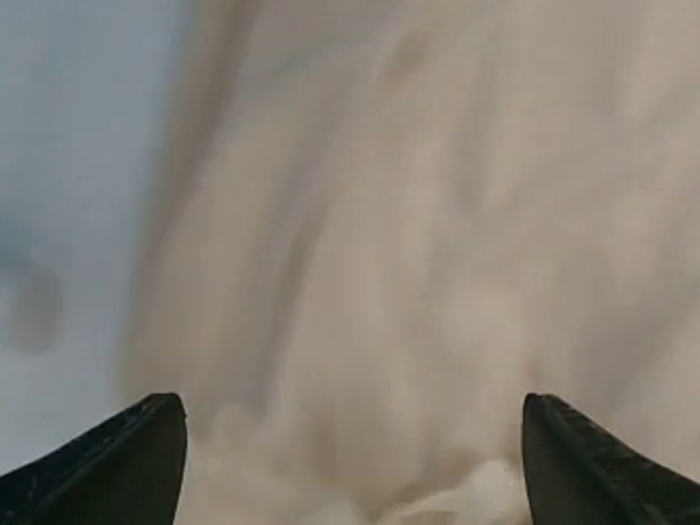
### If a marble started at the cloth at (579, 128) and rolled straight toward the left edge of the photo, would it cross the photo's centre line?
yes

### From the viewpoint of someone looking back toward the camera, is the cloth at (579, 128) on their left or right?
left

